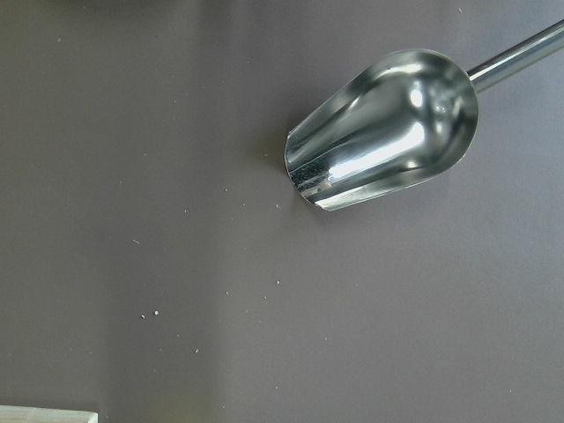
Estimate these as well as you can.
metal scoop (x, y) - (384, 128)
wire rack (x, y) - Not in this picture.
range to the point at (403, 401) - 34.4 centimeters.
